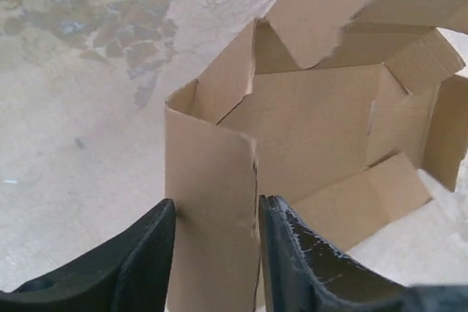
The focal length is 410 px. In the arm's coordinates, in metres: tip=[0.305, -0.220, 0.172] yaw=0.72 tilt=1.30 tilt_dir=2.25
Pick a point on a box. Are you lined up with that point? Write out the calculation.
Box: pixel (328, 105)
Going straight down, the gripper lands at: (222, 202)
Gap right in the picture ≈ 0.077 m
Gap up in the picture ≈ 0.096 m
Picture right, in the arm's axes = (cos(yaw), sin(yaw)) = (cos(0.72), sin(0.72)) = (0.752, 0.659)
Picture up, in the arm's axes = (-sin(yaw), cos(yaw)) = (-0.659, 0.752)
Move = gap right * picture right + gap up * picture up = 0.077 * (0.752, 0.659) + 0.096 * (-0.659, 0.752) = (-0.005, 0.123) m
New position = tip + move = (0.305, -0.220) + (-0.005, 0.123) = (0.300, -0.097) m
Length of the move = sqrt((-0.005)^2 + 0.123^2) = 0.123 m
Lined up (within 0.02 m)? 0.123 >= 0.02, so no
